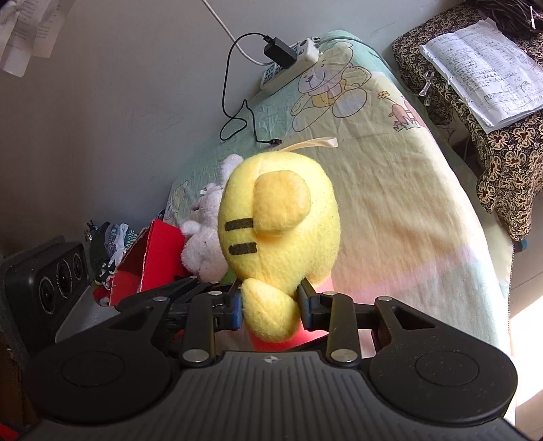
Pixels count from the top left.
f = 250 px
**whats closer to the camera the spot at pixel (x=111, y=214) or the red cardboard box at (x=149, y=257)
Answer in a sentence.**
Of the two, the spot at pixel (x=111, y=214) and the red cardboard box at (x=149, y=257), the one nearest the camera is the red cardboard box at (x=149, y=257).

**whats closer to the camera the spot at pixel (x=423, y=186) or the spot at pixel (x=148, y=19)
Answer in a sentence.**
Of the two, the spot at pixel (x=423, y=186) and the spot at pixel (x=148, y=19), the one nearest the camera is the spot at pixel (x=423, y=186).

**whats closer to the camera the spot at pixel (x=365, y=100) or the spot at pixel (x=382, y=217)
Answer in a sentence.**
Of the two, the spot at pixel (x=365, y=100) and the spot at pixel (x=382, y=217), the one nearest the camera is the spot at pixel (x=382, y=217).

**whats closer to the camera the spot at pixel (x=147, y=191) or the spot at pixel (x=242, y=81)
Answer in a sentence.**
Of the two, the spot at pixel (x=147, y=191) and the spot at pixel (x=242, y=81), the one nearest the camera is the spot at pixel (x=242, y=81).

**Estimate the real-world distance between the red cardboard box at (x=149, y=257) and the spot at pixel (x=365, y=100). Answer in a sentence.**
A straight line from the red cardboard box at (x=149, y=257) to the spot at pixel (x=365, y=100) would be 41.5 centimeters long.

